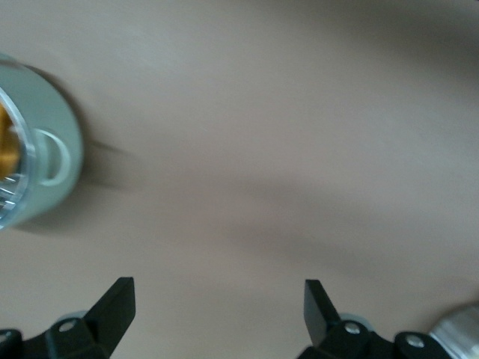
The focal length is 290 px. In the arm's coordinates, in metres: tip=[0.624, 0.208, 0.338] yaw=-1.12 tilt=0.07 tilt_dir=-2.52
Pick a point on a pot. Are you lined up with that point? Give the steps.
Pot: pixel (42, 168)
Where the gripper would land: (230, 178)
Error right in the image: about -0.235 m
Error up in the image: about 0.039 m
Image right, in the arm's axes = (cos(yaw), sin(yaw)) = (cos(-1.12), sin(-1.12)) = (0.436, -0.900)
Image up, in the arm's axes = (-sin(yaw), cos(yaw)) = (0.900, 0.436)
Move = error right * image right + error up * image up = -0.235 * (0.436, -0.900) + 0.039 * (0.900, 0.436) = (-0.067, 0.229) m
Target = tip + move = (0.624, 0.208) + (-0.067, 0.229) = (0.557, 0.437) m
Length of the move = sqrt((-0.067)^2 + 0.229^2) = 0.239 m
Lined up (within 0.02 m)? 0.239 >= 0.02, so no
